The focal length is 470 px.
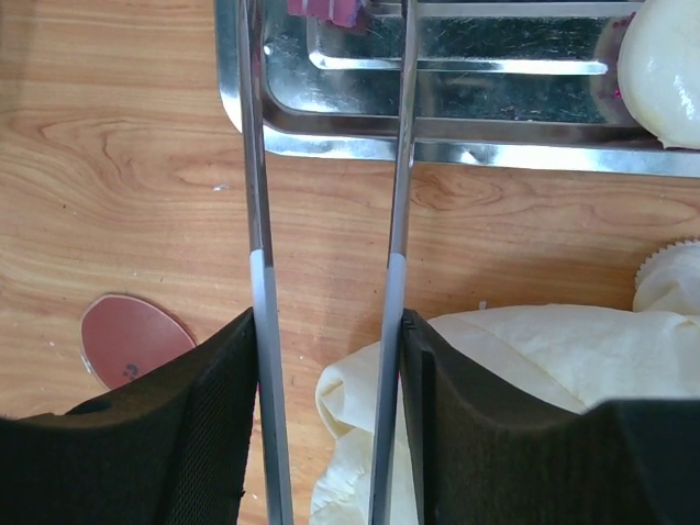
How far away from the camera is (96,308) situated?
295 mm

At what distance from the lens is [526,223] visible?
0.743 ft

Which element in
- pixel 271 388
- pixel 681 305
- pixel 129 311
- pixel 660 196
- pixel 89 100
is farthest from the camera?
pixel 129 311

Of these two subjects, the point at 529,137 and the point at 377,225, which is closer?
the point at 529,137

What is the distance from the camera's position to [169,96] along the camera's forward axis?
24.4 centimetres

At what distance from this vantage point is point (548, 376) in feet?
0.594

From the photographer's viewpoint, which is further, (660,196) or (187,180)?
(187,180)

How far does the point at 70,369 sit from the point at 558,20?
0.347 m

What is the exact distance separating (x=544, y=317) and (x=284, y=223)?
0.136m

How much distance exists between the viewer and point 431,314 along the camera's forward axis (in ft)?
0.822

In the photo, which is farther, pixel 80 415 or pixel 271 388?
pixel 271 388

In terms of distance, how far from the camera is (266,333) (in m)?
0.122

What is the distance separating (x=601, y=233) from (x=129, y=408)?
0.215m

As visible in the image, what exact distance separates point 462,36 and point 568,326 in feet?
0.434

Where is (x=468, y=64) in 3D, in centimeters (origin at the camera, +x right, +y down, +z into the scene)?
(5.3, -8.9, 21.0)

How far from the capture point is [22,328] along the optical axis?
0.314 metres

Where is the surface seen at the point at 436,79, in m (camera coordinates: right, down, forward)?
(0.040, -0.083, 0.214)

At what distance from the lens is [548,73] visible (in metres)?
0.205

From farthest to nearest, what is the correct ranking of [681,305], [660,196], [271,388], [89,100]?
[89,100]
[660,196]
[681,305]
[271,388]

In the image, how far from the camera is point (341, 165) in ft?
0.777

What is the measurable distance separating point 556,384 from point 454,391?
0.116m

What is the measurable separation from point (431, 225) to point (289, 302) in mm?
90

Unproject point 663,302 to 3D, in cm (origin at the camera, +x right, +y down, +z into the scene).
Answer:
(13.1, 1.7, 19.6)
